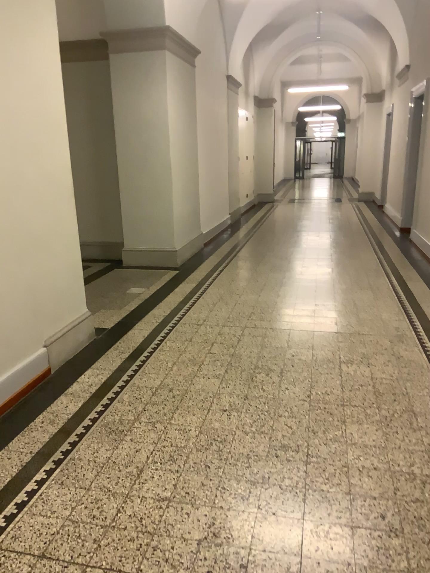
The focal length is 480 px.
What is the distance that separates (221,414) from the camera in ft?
9.34

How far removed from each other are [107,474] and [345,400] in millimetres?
1489

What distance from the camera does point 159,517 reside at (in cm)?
205

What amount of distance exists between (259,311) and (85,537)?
2866 millimetres

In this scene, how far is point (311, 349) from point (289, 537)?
1925 mm

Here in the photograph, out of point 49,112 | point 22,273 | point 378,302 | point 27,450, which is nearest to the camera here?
point 27,450

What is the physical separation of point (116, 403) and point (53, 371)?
0.70 m

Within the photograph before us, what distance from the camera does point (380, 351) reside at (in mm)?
3656

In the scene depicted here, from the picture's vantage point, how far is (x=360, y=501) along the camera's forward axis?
2115 millimetres

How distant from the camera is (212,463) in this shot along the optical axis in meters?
2.39

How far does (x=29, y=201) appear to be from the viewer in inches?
126

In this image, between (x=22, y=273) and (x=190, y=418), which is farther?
(x=22, y=273)

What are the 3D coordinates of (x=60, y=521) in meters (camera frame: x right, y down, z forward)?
(-0.66, 1.03, 2.03)

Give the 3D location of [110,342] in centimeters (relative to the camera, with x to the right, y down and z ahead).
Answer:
(-86, 52, 394)

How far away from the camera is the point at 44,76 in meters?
3.32

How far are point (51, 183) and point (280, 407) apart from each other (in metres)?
2.24

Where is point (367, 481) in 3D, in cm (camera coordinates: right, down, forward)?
(72, 95, 224)

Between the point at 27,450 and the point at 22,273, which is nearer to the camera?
the point at 27,450

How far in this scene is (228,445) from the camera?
2539mm

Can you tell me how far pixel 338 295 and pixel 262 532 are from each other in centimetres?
335

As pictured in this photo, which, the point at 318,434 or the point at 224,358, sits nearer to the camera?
the point at 318,434

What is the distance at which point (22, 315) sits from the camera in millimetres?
3164

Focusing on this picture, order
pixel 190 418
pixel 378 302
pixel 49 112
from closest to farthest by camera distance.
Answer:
1. pixel 190 418
2. pixel 49 112
3. pixel 378 302
